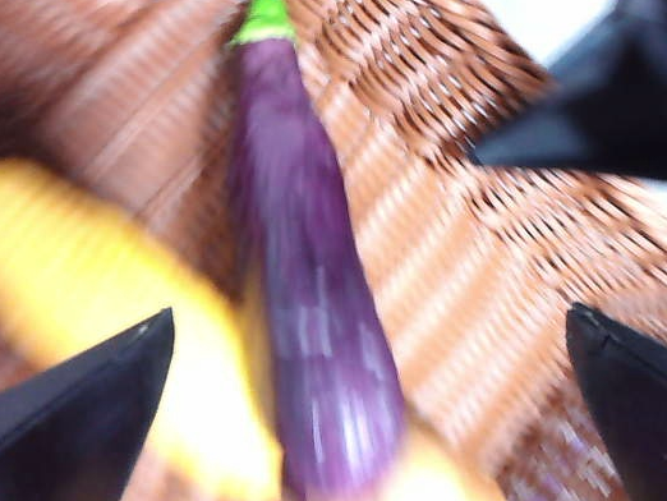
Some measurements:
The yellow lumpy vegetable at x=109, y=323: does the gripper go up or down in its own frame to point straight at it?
down
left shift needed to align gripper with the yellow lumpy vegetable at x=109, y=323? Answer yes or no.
yes
